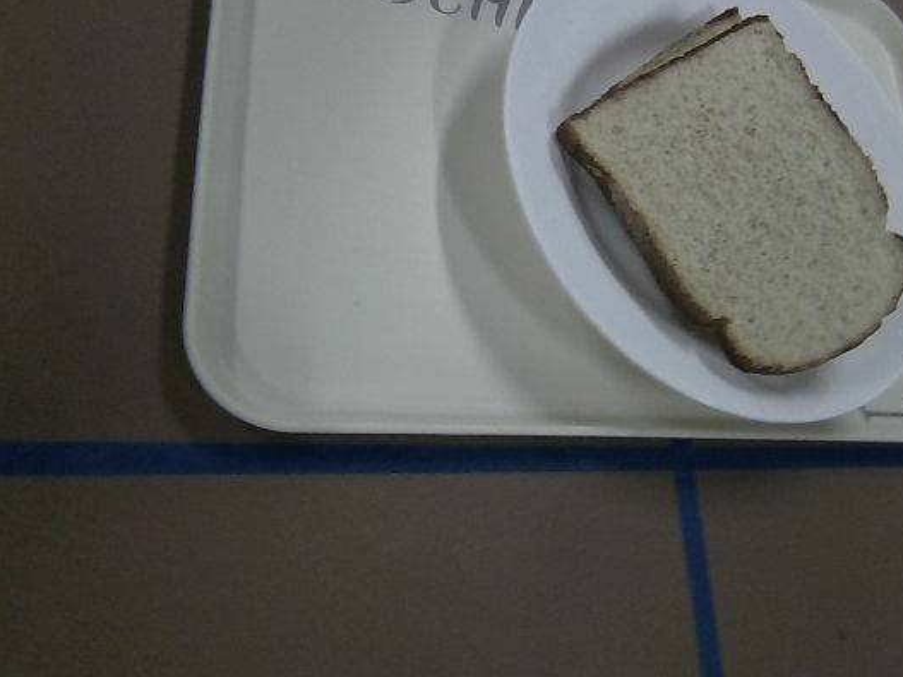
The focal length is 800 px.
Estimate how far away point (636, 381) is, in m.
0.313
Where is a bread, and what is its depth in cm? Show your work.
Pixel: (737, 180)
Edge pixels: (653, 65), (851, 347)
Size in pixels = √((851 - 653)² + (347 - 65)²) = 345 px
Real size ≈ 14.9 cm
Depth = focal length · real size / size in pixels = 800 · 14.9 / 345 = 34.6 cm
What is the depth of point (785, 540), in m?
0.316
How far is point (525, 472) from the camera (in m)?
0.294
